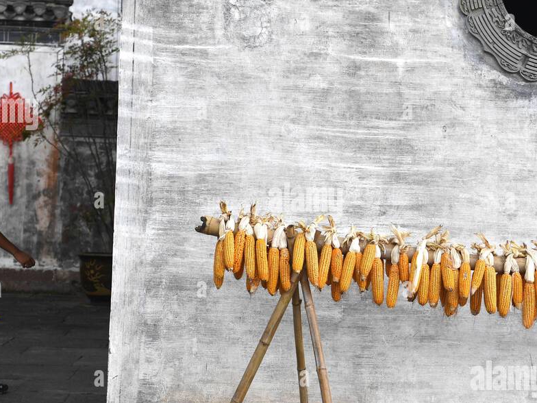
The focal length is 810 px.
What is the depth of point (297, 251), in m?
3.309
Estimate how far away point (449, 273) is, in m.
3.457
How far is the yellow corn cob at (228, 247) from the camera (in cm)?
334.0
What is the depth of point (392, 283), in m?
3.471
